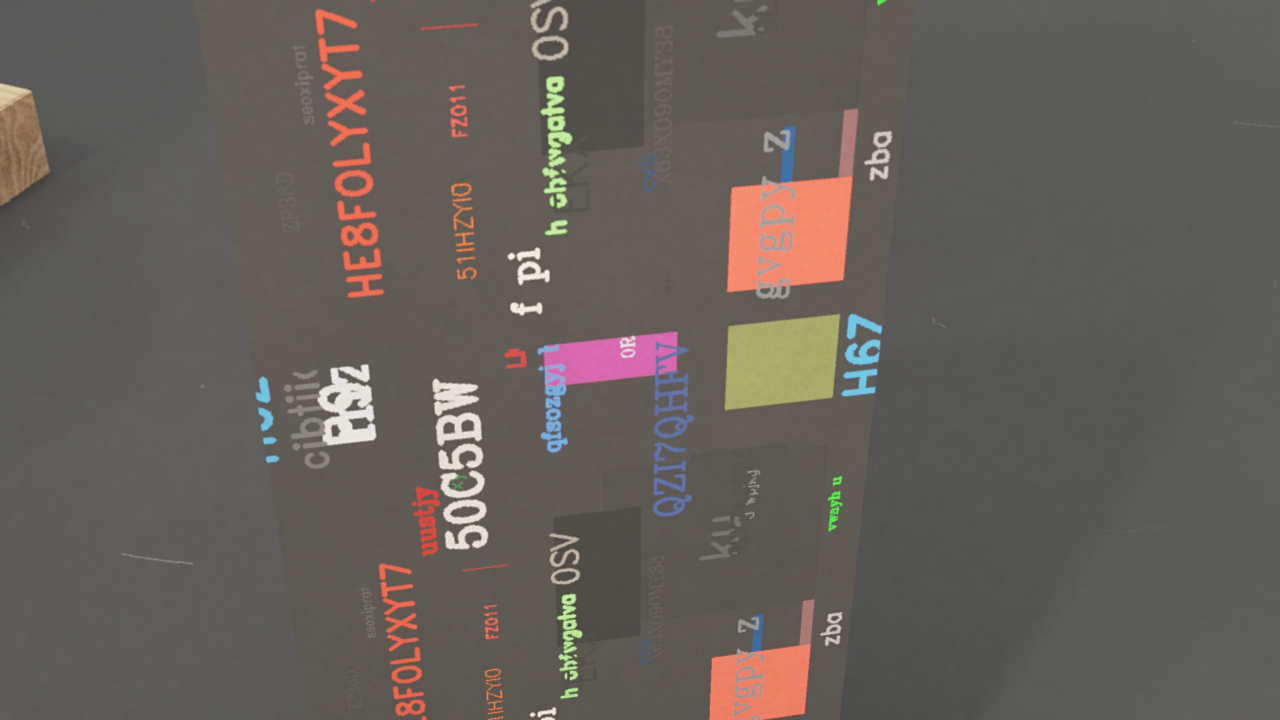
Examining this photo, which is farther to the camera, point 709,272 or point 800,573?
point 800,573

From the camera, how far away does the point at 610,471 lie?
194mm

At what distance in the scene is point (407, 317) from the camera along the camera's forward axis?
17.6 cm

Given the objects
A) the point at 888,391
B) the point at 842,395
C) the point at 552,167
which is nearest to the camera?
the point at 552,167

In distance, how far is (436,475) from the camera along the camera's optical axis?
0.19 meters

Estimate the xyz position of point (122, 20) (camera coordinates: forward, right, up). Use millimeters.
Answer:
(552, -171, 112)

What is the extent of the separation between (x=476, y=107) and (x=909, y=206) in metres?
0.30

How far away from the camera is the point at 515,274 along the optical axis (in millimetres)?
176

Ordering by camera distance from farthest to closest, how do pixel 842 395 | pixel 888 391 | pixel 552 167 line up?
pixel 888 391 > pixel 842 395 > pixel 552 167

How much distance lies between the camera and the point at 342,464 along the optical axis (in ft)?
0.61

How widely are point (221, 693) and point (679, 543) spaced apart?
0.458ft

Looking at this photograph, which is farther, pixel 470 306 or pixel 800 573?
pixel 800 573

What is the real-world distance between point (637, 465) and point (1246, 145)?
1.141ft

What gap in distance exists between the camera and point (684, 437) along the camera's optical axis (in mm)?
193

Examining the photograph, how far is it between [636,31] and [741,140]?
0.02 meters

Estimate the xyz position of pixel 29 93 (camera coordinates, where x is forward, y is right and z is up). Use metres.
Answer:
(0.452, -0.165, 0.072)

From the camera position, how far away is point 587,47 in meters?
0.16

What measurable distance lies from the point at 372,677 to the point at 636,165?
7.5 centimetres

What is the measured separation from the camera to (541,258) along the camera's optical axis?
175 millimetres

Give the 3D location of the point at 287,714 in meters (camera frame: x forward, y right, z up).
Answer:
(0.304, -0.064, -0.065)

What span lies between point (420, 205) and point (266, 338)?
0.02 m

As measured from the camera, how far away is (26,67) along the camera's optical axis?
523 millimetres

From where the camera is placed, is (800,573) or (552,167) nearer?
(552,167)
